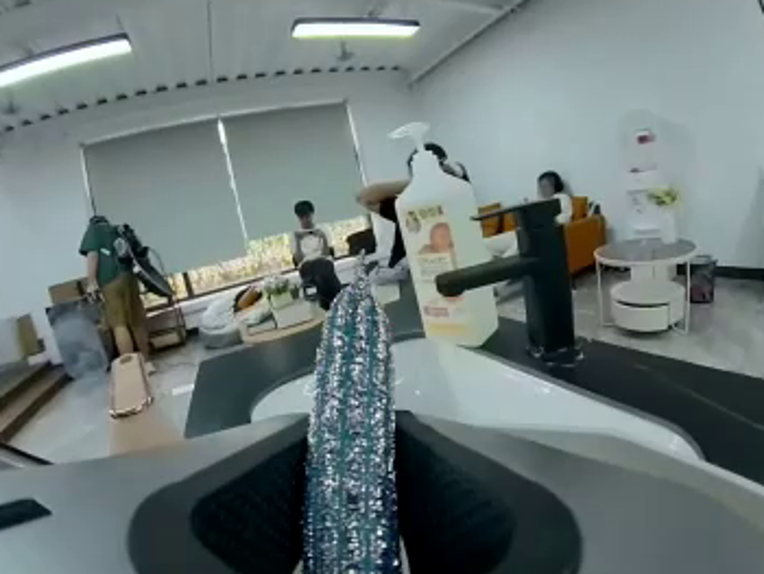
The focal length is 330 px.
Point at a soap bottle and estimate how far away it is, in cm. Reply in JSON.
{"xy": [435, 212], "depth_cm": 40.2}
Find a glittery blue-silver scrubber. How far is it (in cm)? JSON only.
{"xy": [339, 476], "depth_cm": 7.2}
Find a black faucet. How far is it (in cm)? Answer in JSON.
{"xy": [542, 262], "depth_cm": 32.9}
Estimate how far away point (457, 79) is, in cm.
357.6
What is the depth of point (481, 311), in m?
0.411
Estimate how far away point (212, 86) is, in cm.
334.9
